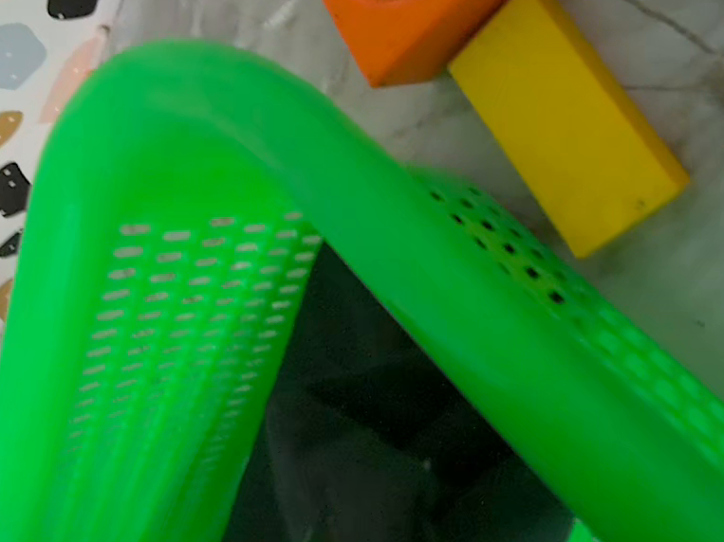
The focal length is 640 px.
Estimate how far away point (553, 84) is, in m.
0.156
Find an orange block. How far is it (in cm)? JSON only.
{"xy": [401, 27], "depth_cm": 16.2}
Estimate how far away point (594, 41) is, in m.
0.162
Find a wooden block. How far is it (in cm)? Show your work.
Location: (598, 169)
Endpoints: (488, 22), (637, 223)
Span in the image = √((637 − 488)² + (223 − 22)²) = 250 px
Actual span ≈ 5.9 cm
Distance from the camera = focal length × actual span / span in the image = 640 × 5.9 / 250 = 15.1 cm
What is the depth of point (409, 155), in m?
0.203
